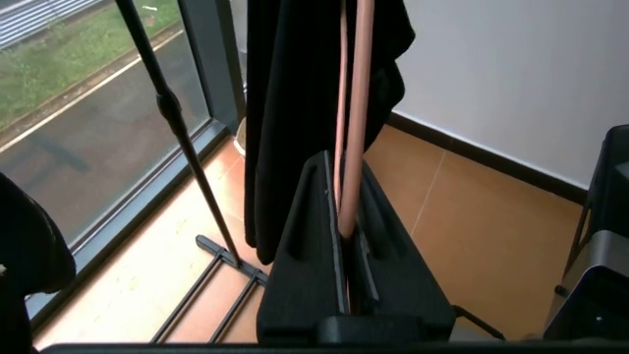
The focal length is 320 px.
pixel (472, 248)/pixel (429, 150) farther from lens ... pixel (429, 150)
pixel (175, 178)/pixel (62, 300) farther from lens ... pixel (175, 178)
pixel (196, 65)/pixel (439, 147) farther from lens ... pixel (439, 147)
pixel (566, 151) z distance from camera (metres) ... 1.27
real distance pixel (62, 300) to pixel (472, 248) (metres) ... 1.54
